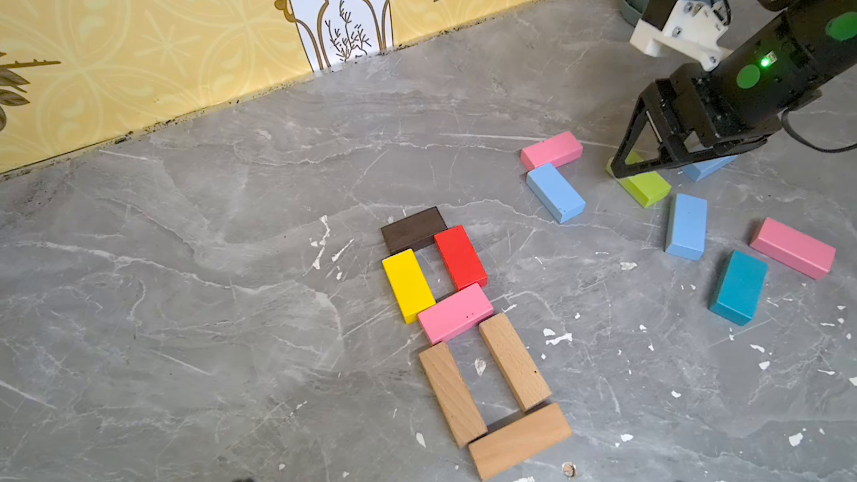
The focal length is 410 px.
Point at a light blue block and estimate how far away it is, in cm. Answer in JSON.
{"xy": [550, 186], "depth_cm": 41.3}
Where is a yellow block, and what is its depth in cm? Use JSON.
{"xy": [412, 290], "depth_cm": 36.2}
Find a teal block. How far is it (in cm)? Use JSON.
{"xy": [741, 282], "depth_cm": 35.1}
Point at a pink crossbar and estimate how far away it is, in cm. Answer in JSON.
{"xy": [778, 242], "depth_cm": 36.9}
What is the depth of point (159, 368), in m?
0.352
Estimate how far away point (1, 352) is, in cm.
36.4
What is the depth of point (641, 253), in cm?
38.6
